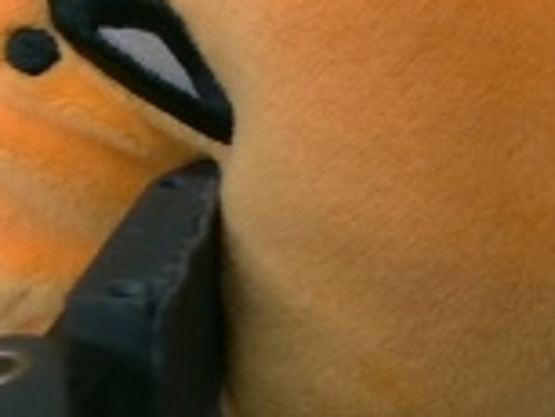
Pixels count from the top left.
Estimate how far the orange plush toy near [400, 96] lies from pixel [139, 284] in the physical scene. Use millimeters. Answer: Roughly 27 mm in a straight line.
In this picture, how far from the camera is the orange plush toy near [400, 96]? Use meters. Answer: 0.066 m, roughly.
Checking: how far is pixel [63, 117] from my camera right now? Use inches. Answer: It's roughly 3.3 in from the lens.
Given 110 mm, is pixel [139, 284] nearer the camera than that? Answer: yes
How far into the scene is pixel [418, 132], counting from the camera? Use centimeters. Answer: Roughly 6.7 cm from the viewpoint.
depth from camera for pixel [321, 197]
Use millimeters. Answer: It's about 70 mm away.
